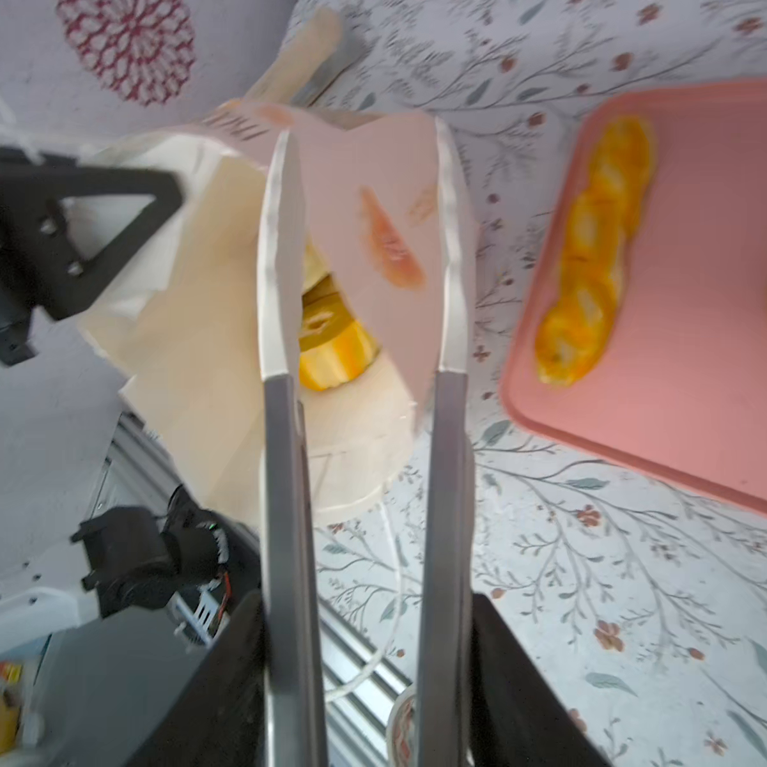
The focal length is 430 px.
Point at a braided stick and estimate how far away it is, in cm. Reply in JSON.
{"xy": [592, 259], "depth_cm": 31.9}
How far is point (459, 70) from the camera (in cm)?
45.5
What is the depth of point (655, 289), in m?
0.316
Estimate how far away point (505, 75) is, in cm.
42.3
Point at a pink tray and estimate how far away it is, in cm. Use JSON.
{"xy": [721, 411], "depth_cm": 28.3}
